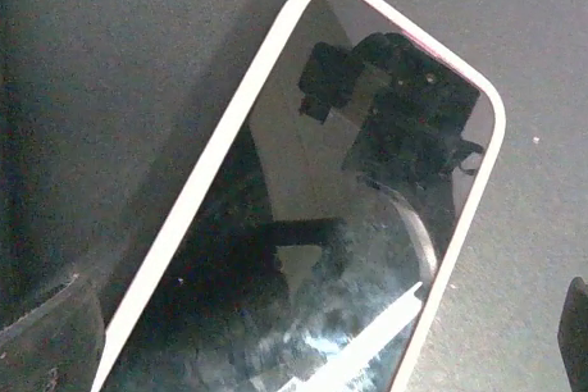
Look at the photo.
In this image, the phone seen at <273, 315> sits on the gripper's left.
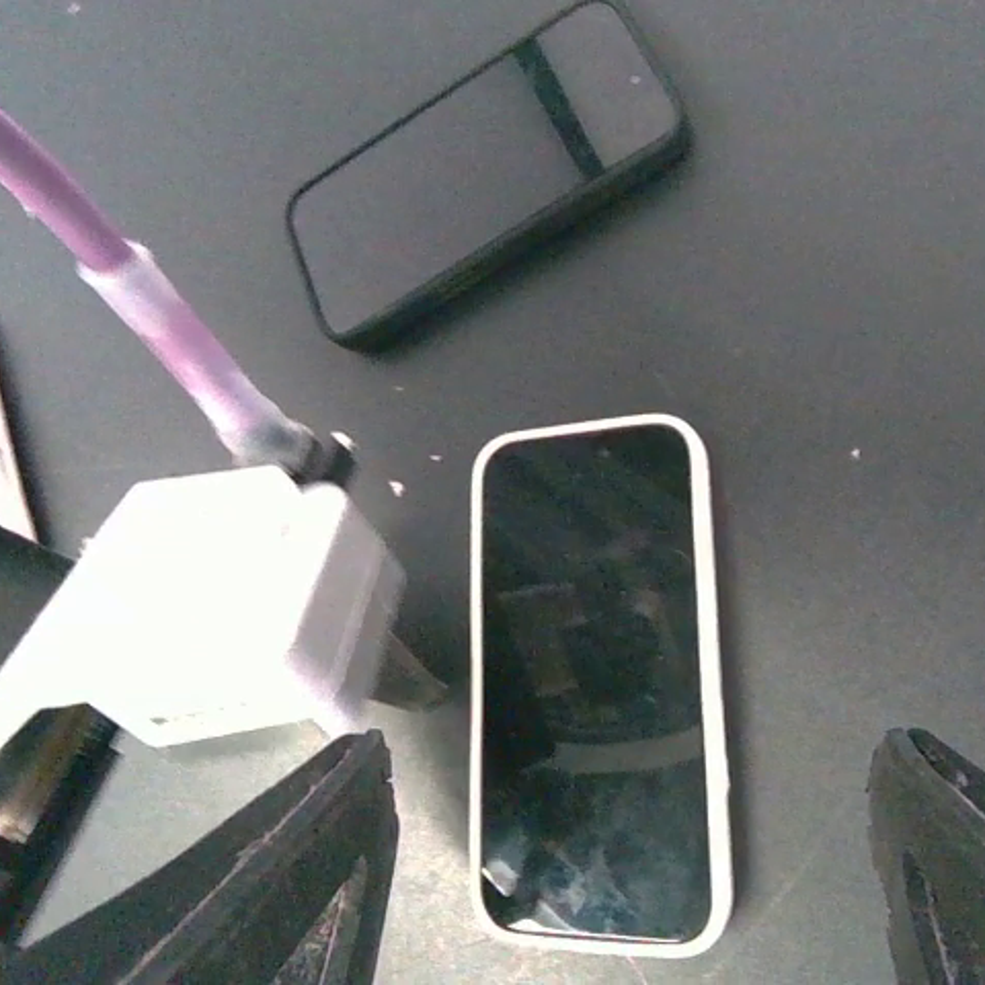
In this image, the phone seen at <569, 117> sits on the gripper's left.
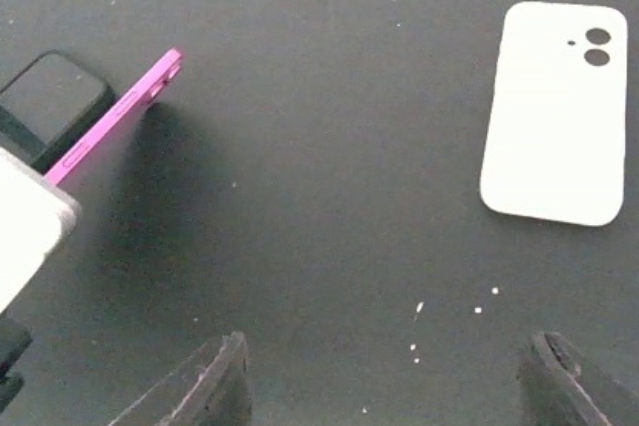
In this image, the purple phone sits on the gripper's left.
